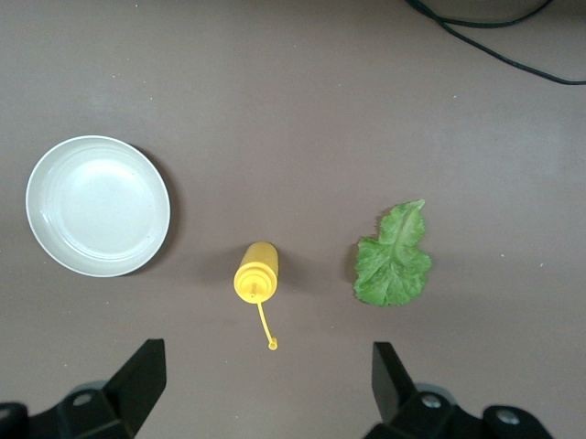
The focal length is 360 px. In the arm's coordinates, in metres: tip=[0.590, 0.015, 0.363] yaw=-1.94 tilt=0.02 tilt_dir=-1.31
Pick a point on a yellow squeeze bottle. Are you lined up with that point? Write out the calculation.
Yellow squeeze bottle: at (255, 279)
Spot straight below the gripper: (281, 236)
Error right in the picture ≈ -0.026 m
Error up in the picture ≈ -0.024 m
Picture right, in the arm's axes = (cos(yaw), sin(yaw)) = (cos(-1.94), sin(-1.94)) = (-0.361, -0.933)
Picture up, in the arm's axes = (-sin(yaw), cos(yaw)) = (0.933, -0.361)
Move = error right · picture right + error up · picture up = -0.026 · (-0.361, -0.933) + (-0.024) · (0.933, -0.361) = (-0.013, 0.033) m
New position = tip + move = (0.590, 0.015) + (-0.013, 0.033) = (0.577, 0.048) m
Distance to move = √((-0.013)² + 0.033²) = 0.035 m
Lined up (within 0.02 m)? 0.035 ≥ 0.02, so no
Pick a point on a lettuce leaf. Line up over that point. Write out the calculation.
Lettuce leaf: at (391, 265)
Spot straight below the gripper: (281, 236)
Error right in the picture ≈ 0.164 m
Error up in the picture ≈ -0.046 m
Picture right, in the arm's axes = (cos(yaw), sin(yaw)) = (cos(-1.94), sin(-1.94)) = (-0.361, -0.933)
Picture up, in the arm's axes = (-sin(yaw), cos(yaw)) = (0.933, -0.361)
Move = error right · picture right + error up · picture up = 0.164 · (-0.361, -0.933) + (-0.046) · (0.933, -0.361) = (-0.102, -0.136) m
New position = tip + move = (0.590, 0.015) + (-0.102, -0.136) = (0.488, -0.121) m
Distance to move = √((-0.102)² + (-0.136)²) = 0.170 m
Lined up already (within 0.02 m)? 0.170 ≥ 0.02, so no
